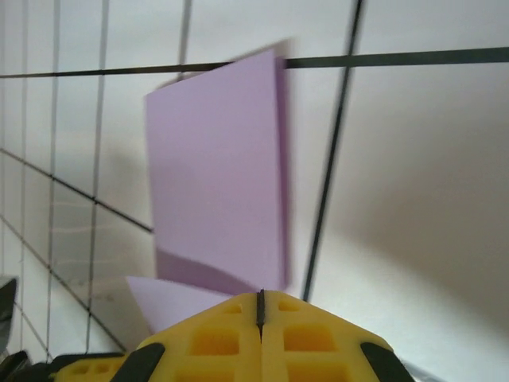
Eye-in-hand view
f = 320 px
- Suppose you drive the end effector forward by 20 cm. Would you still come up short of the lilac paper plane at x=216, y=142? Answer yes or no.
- no
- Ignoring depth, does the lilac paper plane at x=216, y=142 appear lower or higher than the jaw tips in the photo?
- higher
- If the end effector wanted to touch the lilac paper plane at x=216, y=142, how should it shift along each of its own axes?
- left by 0.021 m, then up by 0.025 m, then forward by 0.086 m
